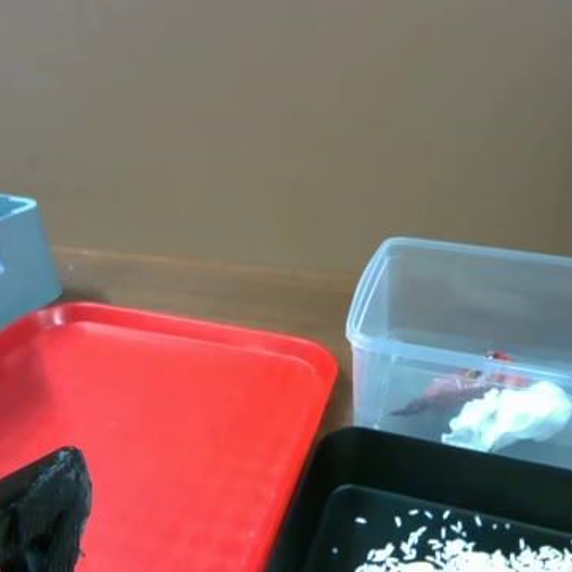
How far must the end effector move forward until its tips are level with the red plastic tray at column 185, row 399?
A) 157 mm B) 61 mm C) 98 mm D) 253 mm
D
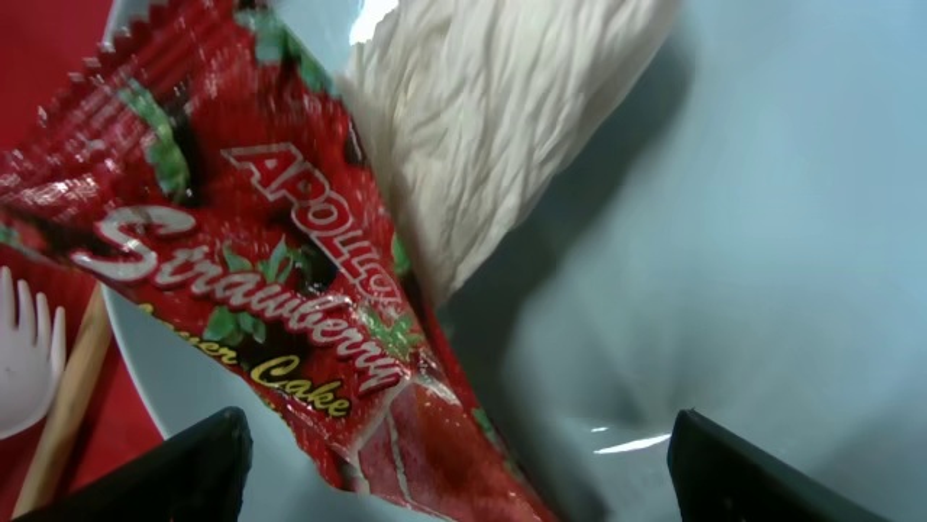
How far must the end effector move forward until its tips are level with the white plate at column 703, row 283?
16 mm
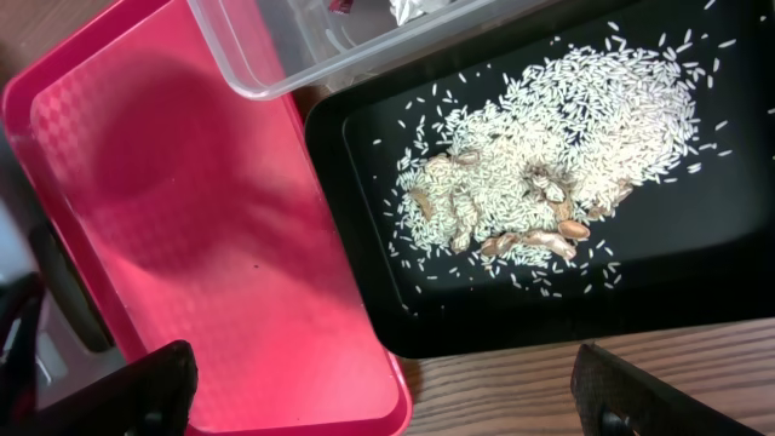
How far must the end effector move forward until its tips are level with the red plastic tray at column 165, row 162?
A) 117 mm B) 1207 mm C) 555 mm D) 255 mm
D
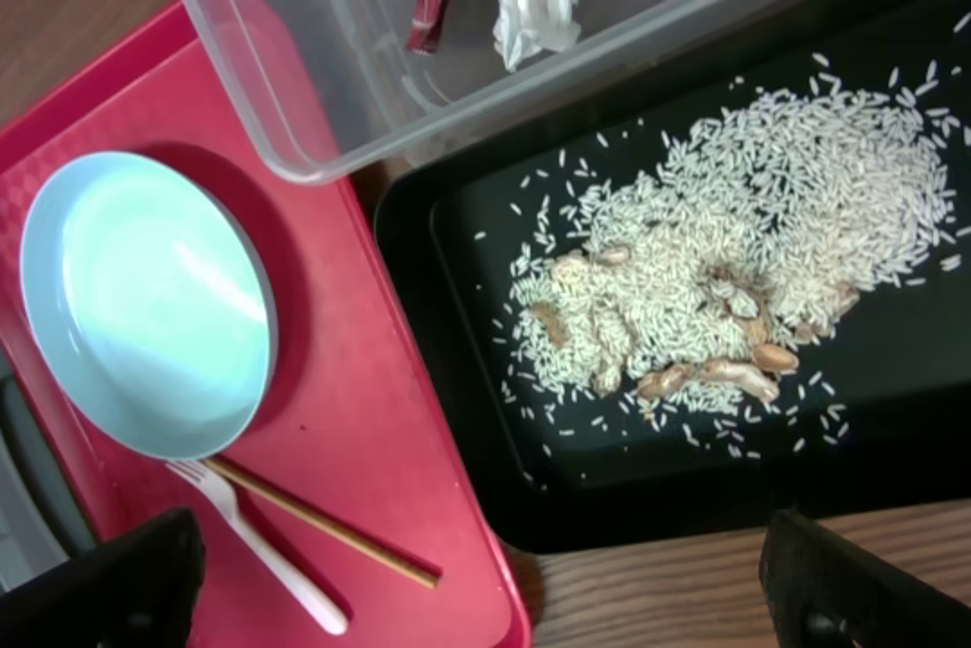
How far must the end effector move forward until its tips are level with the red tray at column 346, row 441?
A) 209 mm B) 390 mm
A
